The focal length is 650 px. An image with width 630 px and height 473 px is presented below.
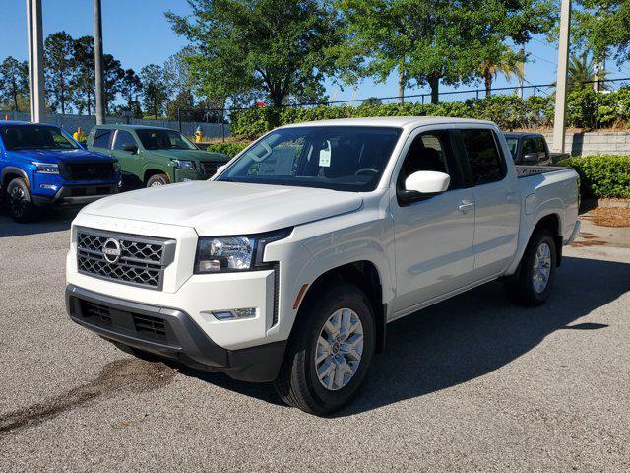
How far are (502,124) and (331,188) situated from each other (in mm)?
18310

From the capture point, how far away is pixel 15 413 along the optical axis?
13.1 feet

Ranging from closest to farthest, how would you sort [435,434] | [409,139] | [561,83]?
1. [435,434]
2. [409,139]
3. [561,83]

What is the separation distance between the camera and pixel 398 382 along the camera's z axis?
181 inches

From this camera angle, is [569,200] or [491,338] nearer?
[491,338]

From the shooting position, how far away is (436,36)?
23.6 m

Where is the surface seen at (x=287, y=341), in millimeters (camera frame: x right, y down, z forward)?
(-157, 609, 3783)

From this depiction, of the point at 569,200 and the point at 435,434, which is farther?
the point at 569,200

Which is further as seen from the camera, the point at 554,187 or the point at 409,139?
the point at 554,187

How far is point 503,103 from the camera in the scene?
2127cm

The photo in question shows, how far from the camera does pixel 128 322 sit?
12.5ft

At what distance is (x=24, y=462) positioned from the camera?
3418 mm

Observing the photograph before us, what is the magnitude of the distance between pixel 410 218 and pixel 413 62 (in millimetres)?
20358

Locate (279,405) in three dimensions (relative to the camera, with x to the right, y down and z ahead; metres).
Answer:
(-0.23, 1.09, 4.20)

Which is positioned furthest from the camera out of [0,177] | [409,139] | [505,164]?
[0,177]

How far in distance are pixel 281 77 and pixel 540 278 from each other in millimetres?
25217

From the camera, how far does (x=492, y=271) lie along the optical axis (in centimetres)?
581

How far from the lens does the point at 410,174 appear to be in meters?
4.72

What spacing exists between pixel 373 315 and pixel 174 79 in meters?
75.8

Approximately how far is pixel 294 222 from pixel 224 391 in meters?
1.40

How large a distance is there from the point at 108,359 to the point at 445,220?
9.10ft

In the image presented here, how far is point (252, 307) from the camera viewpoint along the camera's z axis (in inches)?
140

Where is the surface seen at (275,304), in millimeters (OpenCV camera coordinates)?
(-221, 374, 3607)
